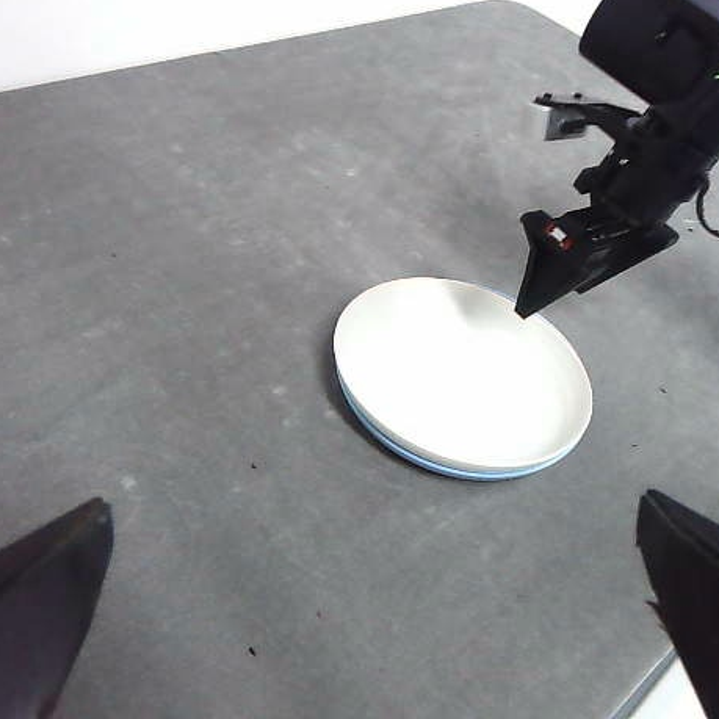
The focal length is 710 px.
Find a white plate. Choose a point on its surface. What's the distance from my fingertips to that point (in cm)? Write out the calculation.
Where the fingertips would meet: at (383, 514), depth: about 12.3 cm
White plate: at (476, 390), depth: about 55.4 cm
Ahead = object depth - fingertip depth = 55.4 - 12.3 = 43.1 cm
Right of the fingertips: about 7.6 cm
Down from the fingertips: about 0.7 cm
Total distance = sqrt(ahead^2 + right^2 + down^2) = sqrt(43.1^2 + 7.6^2 + 0.7^2) = 43.8 cm
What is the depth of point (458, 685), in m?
0.408
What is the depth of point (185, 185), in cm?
68.3
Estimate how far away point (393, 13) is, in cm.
103.2
